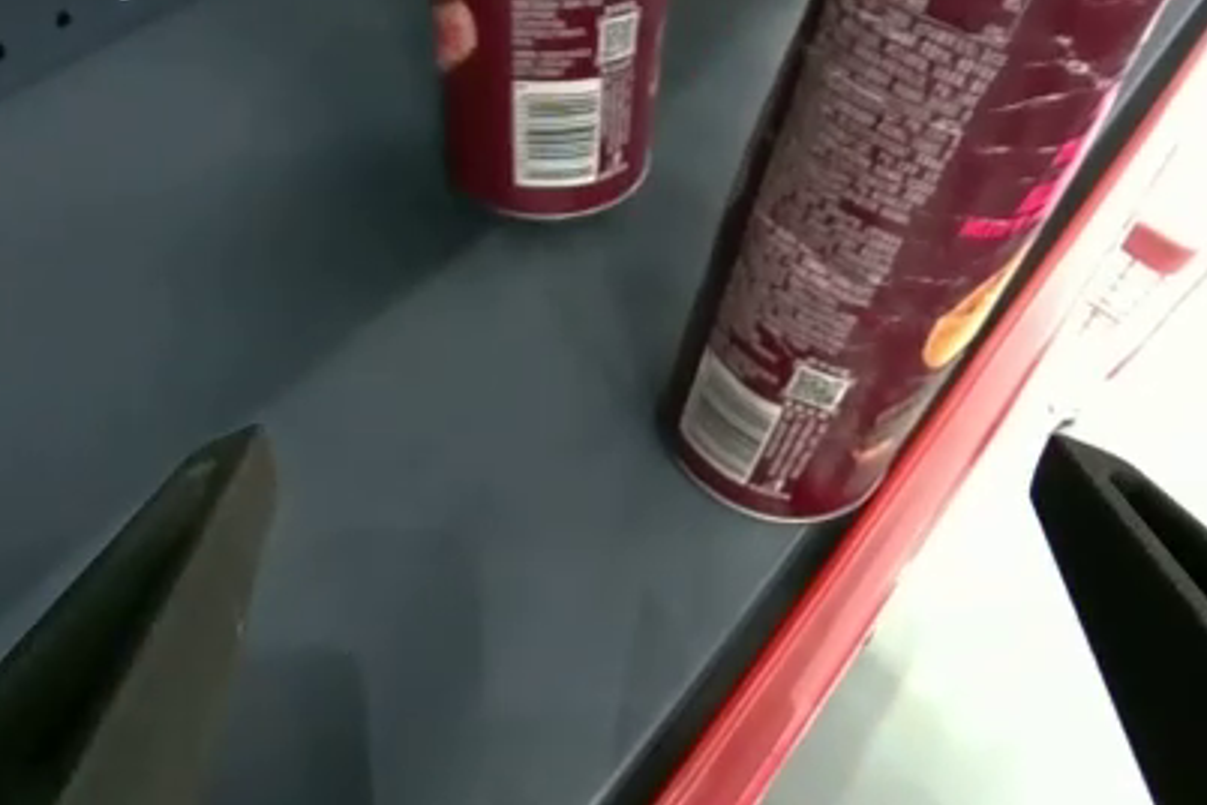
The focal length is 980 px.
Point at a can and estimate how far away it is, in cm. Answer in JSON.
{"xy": [550, 16], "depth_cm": 25.1}
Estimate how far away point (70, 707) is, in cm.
8.3
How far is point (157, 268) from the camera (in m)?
0.28
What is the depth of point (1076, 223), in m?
0.35
